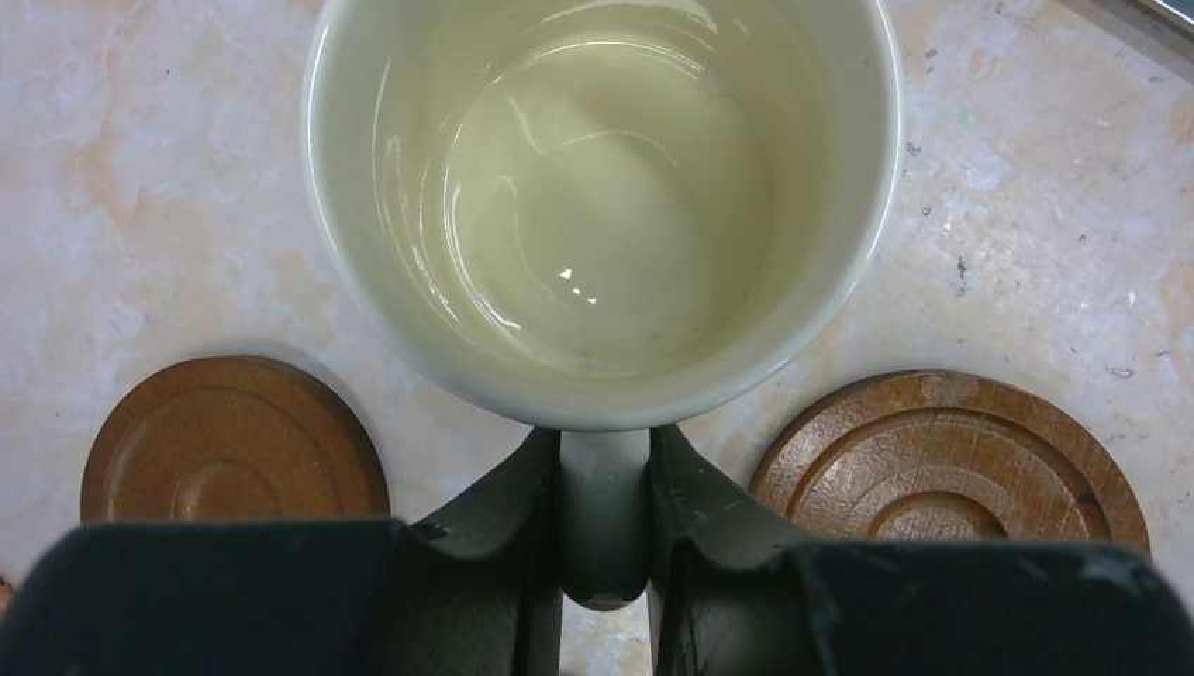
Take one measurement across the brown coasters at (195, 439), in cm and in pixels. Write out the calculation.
Actual size ≈ 9.6 cm
Edge pixels: (95, 441), (368, 436)
Apparent size = √((368 − 95)² + (441 − 436)²) = 273 px
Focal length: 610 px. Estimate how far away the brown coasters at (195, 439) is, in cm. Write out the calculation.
Depth = focal length × actual size ÷ apparent size = 610 × 9.6 ÷ 273 = 21.5 cm
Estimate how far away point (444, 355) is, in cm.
9.5
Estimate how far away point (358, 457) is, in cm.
19.8
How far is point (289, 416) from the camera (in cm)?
19.9
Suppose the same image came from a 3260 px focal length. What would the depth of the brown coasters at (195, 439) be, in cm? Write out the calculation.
Depth = focal length × actual size ÷ apparent size = 3260 × 9.6 ÷ 273 = 114.6 cm
